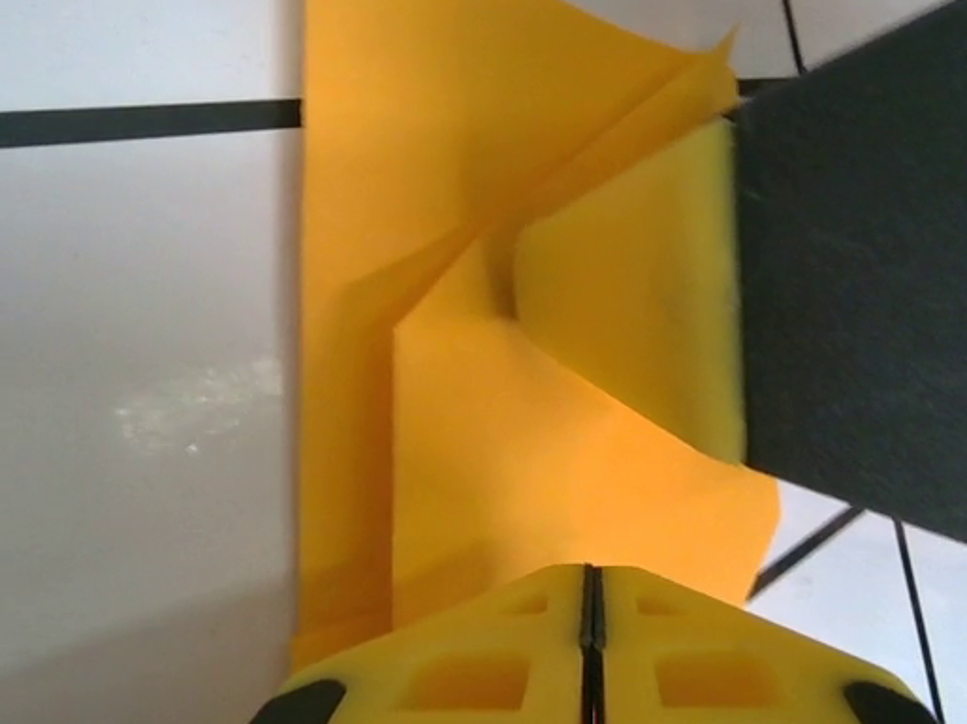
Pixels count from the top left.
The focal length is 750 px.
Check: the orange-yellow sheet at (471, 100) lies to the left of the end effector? Yes.
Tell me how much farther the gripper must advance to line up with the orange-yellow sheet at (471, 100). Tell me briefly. To be level with the orange-yellow sheet at (471, 100), the gripper must still advance 5.2 centimeters.
